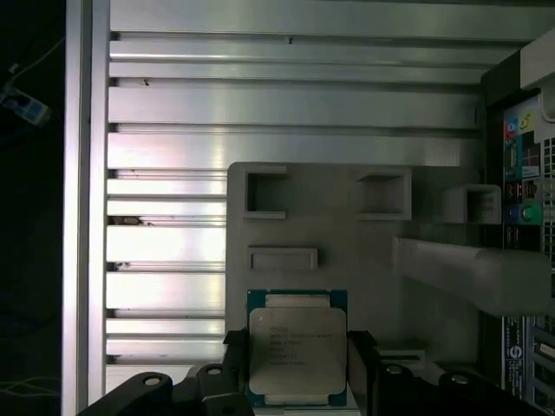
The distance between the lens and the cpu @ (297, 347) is 143 millimetres.
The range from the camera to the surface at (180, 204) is 294 millimetres.
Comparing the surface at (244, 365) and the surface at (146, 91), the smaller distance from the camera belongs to the surface at (244, 365).
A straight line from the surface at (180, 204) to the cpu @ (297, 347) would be 187 millimetres long.
